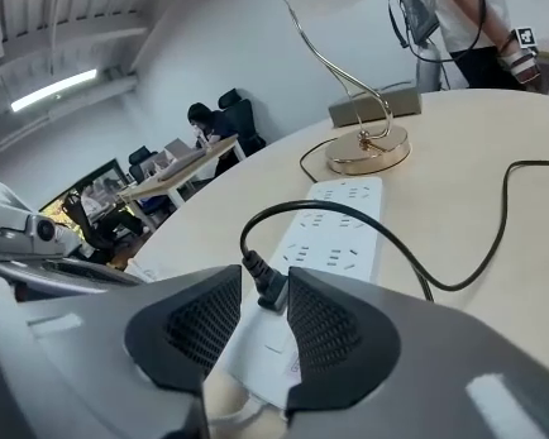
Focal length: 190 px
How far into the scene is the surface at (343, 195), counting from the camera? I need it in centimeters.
20.1 centimeters

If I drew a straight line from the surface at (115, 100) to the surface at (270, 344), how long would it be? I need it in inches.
173.6 inches

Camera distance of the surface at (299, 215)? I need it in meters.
0.209 meters

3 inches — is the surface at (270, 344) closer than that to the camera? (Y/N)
N

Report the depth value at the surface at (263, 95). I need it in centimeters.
166.3 centimeters

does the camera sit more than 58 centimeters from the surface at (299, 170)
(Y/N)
N

